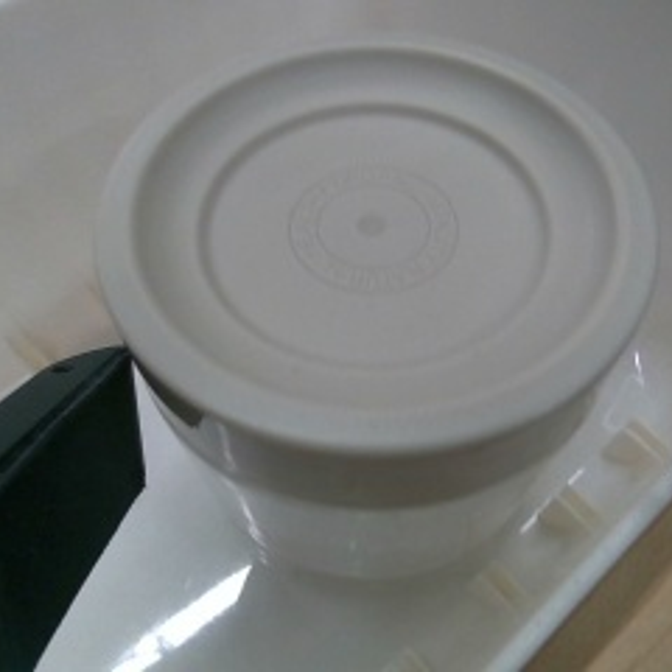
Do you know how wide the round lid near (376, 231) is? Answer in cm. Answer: 7.3 centimetres
